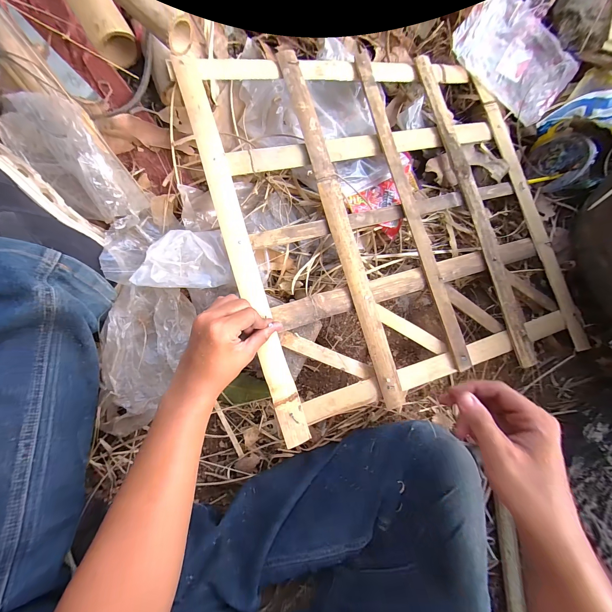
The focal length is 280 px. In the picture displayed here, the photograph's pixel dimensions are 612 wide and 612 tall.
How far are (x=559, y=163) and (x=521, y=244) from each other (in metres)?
0.169

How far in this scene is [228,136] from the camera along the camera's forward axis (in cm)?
43.7

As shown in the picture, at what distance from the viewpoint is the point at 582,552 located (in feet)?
0.691

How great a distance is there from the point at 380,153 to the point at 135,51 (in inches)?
15.62

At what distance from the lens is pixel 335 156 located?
408 mm

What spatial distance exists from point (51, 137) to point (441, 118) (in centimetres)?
54.5

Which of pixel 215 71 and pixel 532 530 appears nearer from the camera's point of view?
pixel 532 530

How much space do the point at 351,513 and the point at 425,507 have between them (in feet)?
0.278

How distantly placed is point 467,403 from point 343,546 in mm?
234

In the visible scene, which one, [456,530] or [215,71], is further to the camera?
[215,71]

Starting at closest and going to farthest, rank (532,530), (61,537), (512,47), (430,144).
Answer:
1. (532,530)
2. (61,537)
3. (430,144)
4. (512,47)

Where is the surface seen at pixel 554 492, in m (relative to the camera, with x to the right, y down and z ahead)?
(0.194, 0.146, 0.215)

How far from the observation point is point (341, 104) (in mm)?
467

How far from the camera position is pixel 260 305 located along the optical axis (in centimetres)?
34.6

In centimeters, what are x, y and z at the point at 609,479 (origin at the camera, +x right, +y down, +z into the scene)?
(40.9, 23.4, 37.1)

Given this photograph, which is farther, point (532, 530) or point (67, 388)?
point (67, 388)

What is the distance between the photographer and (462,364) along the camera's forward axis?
0.395 meters

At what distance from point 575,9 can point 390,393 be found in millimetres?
721

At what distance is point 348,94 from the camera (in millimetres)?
467

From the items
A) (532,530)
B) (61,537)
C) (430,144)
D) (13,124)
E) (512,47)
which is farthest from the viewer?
(512,47)

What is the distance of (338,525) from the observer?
331mm

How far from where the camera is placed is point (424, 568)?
28.9cm

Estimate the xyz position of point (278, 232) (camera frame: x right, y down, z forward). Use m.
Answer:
(-0.036, -0.098, 0.369)
